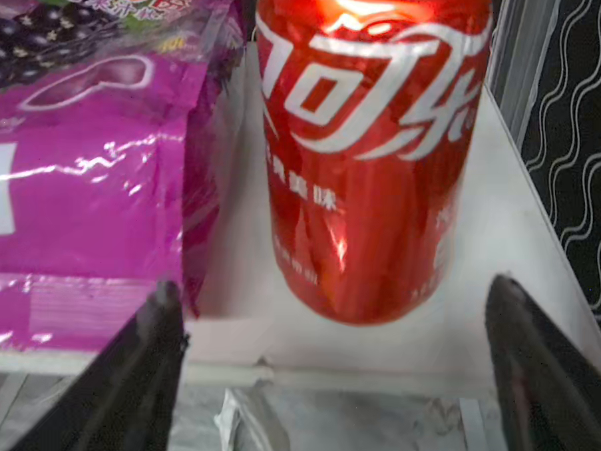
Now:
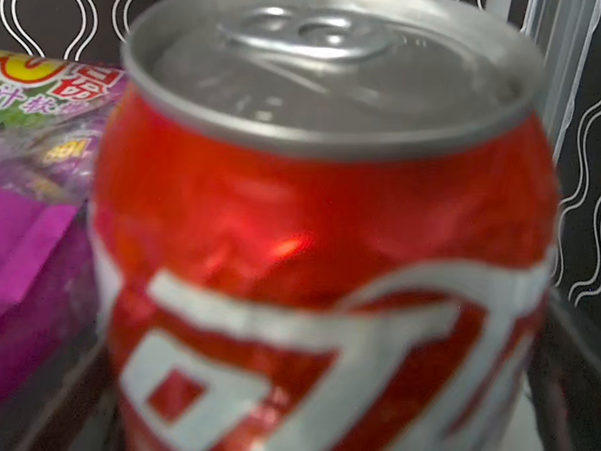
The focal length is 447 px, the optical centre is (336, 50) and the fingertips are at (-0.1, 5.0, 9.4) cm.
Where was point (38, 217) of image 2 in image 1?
[186, 70]
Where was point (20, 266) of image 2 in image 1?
[188, 91]
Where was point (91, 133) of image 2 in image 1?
[187, 33]
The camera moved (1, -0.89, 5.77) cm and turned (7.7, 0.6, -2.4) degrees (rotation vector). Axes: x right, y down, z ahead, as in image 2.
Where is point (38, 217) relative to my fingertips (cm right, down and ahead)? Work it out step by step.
Match in image 1: (186, 70)
Lens distortion: small
Corrected for the turn = (186, 70) rotated by (-7.7, -0.6, 2.4) degrees = (177, 125)
Shift in x = 177 - 38 = 139 px
Pixels from centre = 177 - 336 = -159 px
Depth = (focal length * move right - pixels from centre * move ahead) / shift = (447 * 1 - (-159) * 5.77) / 139 = (447 - (-917.43)) / 139 = 1364.43 / 139 = 9.8 cm
Right of the camera ~ -6.5 cm
Down from the camera ~ 3.4 cm
Offset = (right, down, depth) - fingertips = (-6.5, 3.4, 9.8) - (-0.1, 5.0, 9.4) = (-6.4, -1.6, 0.4) cm
If I closed now, would that point be between the fingertips? no
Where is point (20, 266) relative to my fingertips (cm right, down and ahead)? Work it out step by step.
Match in image 1: (188, 91)
Lens distortion: small
Corrected for the turn = (188, 91) rotated by (-7.7, -0.6, 2.4) degrees = (177, 146)
Shift in x = 177 - 20 = 157 px
Pixels from centre = 177 - 336 = -159 px
Depth = (focal length * move right - pixels from centre * move ahead) / shift = (447 * 1 - (-159) * 5.77) / 157 = (447 - (-917.43)) / 157 = 1364.43 / 157 = 8.7 cm
Right of the camera ~ -6.1 cm
Down from the camera ~ 3.9 cm
Offset = (right, down, depth) - fingertips = (-6.1, 3.9, 8.7) - (-0.1, 5.0, 9.4) = (-6.0, -1.1, -0.7) cm
If I closed now, would that point be between the fingertips? no
